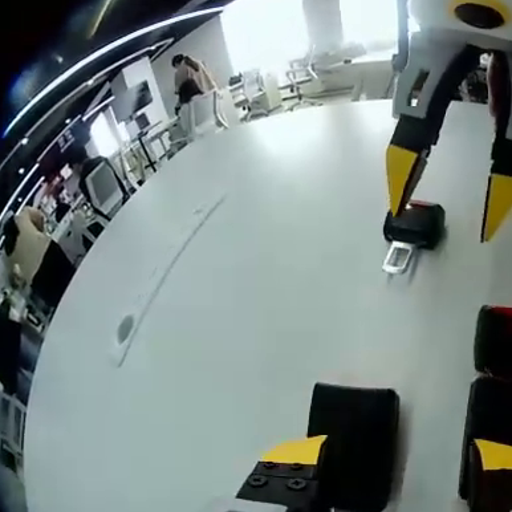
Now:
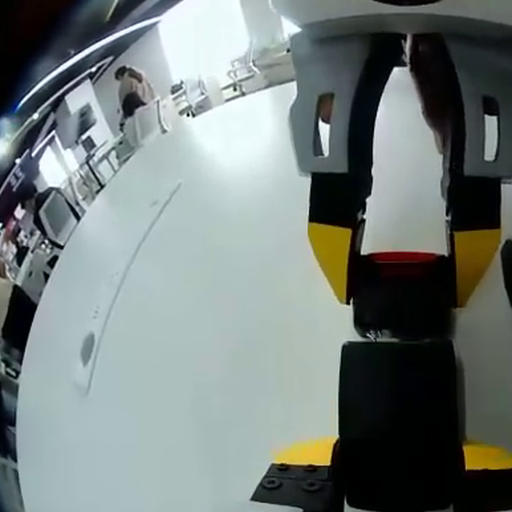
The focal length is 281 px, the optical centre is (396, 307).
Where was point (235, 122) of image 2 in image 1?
[281, 139]
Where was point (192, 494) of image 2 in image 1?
[193, 462]
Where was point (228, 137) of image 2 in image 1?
[272, 155]
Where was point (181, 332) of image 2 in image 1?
[207, 335]
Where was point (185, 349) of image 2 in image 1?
[208, 349]
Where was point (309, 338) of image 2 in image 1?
[306, 362]
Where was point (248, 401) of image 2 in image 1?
[251, 401]
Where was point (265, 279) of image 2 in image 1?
[281, 305]
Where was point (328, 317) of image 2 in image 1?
[323, 348]
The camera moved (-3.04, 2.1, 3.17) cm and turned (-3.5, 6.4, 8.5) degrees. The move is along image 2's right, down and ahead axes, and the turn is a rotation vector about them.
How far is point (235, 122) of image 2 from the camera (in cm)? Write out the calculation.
Same point in image 1: (281, 139)
Lens distortion: too large to triangulate
Estimated depth ~ 36.8 cm
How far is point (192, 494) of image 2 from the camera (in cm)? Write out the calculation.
Same point in image 1: (193, 462)
Lens distortion: too large to triangulate
Estimated depth ~ 10.4 cm
